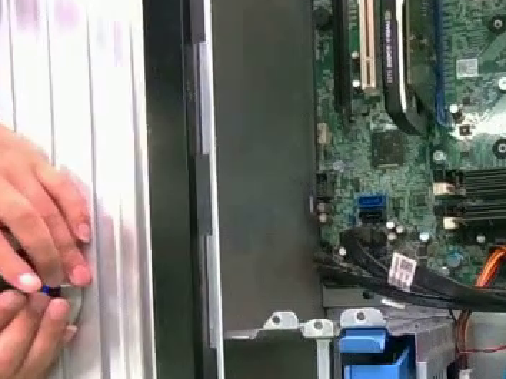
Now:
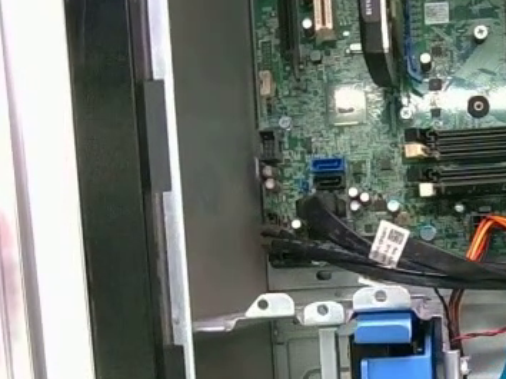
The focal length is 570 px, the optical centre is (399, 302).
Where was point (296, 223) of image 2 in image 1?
[342, 251]
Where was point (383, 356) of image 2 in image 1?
[363, 364]
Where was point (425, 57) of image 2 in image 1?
[453, 108]
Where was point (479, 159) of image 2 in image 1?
[501, 195]
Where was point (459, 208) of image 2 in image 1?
[480, 239]
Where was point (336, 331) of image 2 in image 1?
[330, 342]
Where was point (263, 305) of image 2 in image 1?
[276, 320]
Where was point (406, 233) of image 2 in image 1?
[414, 263]
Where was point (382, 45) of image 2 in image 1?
[400, 104]
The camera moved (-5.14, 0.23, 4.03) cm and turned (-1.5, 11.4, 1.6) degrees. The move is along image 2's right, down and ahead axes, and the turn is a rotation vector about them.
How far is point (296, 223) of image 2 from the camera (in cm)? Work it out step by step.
Same point in image 1: (342, 251)
Lens distortion: small
Without the rotation = (342, 251) rotated by (1.5, -11.4, -1.6) degrees = (221, 237)
Parallax in x = 221 − 296 = -75 px
Pixels from centre = 221 − 399 = -178 px
Depth = (focal length × move right − pixels from centre × move ahead) / parallax = (570 × (-5.14) − (-178) × 4.03) / (-75) = (-2929.8 − (-717.34)) / (-75) = -2212.46 / (-75) = 29.5 cm
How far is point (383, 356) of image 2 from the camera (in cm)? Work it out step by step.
Same point in image 1: (363, 364)
Lens distortion: small
Without the rotation = (363, 364) rotated by (1.5, -11.4, -1.6) degrees = (248, 353)
Parallax in x = 248 − 383 = -135 px
Pixels from centre = 248 − 399 = -151 px
Depth = (focal length × move right − pixels from centre × move ahead) / parallax = (570 × (-5.14) − (-151) × 4.03) / (-135) = (-2929.8 − (-608.53)) / (-135) = -2321.27 / (-135) = 17.2 cm
